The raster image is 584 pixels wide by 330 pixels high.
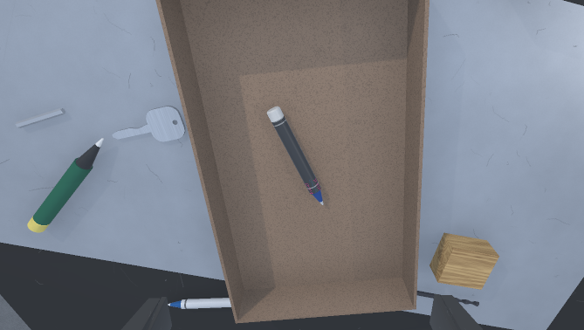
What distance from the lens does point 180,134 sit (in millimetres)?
290

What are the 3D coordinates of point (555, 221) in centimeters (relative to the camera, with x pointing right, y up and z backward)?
(24.0, -5.1, -31.7)

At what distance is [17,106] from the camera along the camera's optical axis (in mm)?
288

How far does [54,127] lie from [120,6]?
0.371 ft

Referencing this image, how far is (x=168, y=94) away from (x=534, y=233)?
343mm

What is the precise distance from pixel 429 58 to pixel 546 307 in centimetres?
29.3

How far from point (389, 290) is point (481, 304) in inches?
4.34

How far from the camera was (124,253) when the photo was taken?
343 millimetres

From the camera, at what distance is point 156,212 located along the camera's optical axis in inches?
12.75

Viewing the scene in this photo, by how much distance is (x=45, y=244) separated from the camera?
34.1 centimetres

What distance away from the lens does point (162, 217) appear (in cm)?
32.6

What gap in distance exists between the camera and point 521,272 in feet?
1.120

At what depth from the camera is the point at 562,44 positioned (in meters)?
0.257

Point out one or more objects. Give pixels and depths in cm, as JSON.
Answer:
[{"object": "block", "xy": [463, 261], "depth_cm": 30.8}, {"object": "tray", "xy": [338, 120], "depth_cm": 28.2}, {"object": "key", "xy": [158, 125], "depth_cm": 28.7}, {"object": "pen", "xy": [295, 152], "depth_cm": 28.2}, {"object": "marker", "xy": [64, 189], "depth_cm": 30.1}]

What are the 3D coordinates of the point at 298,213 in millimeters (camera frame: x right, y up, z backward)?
(6, -43, -317)
